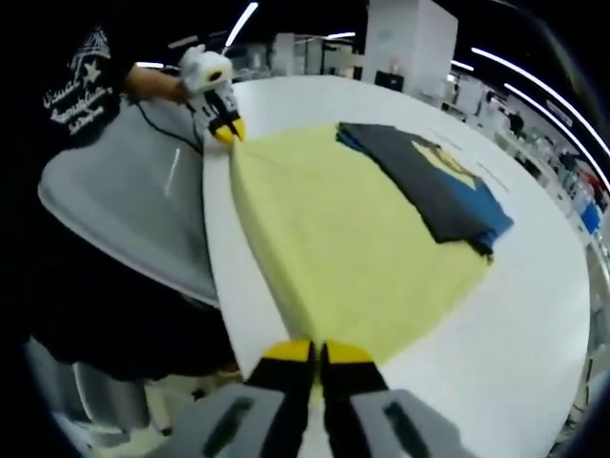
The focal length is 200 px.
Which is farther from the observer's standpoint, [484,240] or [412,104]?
[412,104]

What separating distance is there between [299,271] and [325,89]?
3.153 ft

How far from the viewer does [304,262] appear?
6.22 inches

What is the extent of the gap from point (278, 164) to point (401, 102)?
2.821 ft

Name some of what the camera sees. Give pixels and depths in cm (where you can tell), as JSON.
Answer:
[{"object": "yellow cloth", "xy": [354, 248], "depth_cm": 17.2}, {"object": "dark garment", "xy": [430, 176], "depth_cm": 25.2}, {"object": "table", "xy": [534, 316]}]

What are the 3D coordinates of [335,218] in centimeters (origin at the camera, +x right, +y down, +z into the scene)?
(2.0, -2.7, 19.3)

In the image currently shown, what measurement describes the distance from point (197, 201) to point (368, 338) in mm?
234

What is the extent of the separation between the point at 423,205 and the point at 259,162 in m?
0.218

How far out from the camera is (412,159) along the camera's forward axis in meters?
0.279

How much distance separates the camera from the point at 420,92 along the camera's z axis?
1.816 meters

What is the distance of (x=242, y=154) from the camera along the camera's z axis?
25.7cm

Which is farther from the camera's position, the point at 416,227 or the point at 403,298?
the point at 416,227

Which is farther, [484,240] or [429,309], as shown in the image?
[484,240]

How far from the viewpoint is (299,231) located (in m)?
0.181

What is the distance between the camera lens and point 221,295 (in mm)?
141

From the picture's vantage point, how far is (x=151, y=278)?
105 millimetres

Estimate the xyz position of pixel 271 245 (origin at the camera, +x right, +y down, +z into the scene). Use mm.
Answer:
(-35, 0, 162)

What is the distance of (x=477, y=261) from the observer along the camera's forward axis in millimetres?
165
